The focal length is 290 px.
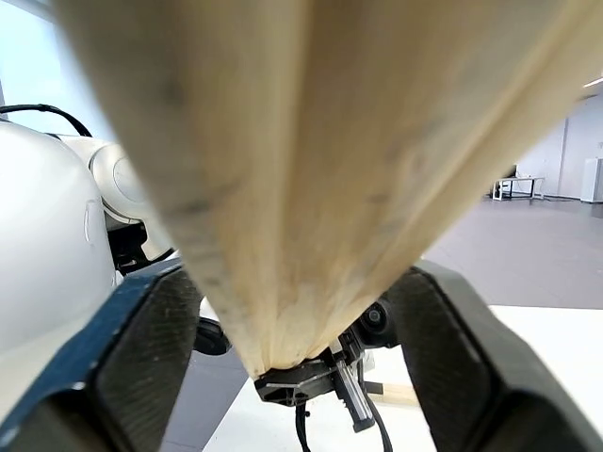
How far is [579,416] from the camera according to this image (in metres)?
0.048

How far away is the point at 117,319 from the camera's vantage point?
0.061 metres

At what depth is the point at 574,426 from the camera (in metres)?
0.045

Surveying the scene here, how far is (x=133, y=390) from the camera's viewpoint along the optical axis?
62mm

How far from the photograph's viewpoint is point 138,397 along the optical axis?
64 mm

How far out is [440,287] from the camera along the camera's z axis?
0.069 metres

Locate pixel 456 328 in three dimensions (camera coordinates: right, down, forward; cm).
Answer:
(3.4, 1.8, 6.2)

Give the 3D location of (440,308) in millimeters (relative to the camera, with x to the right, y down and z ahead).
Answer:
(33, 15, 66)

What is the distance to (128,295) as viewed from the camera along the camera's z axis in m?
0.067

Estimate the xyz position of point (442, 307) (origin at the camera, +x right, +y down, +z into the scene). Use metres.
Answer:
(0.033, 0.014, 0.066)

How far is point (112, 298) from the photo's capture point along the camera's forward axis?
0.067 meters

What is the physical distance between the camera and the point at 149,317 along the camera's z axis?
0.217 feet
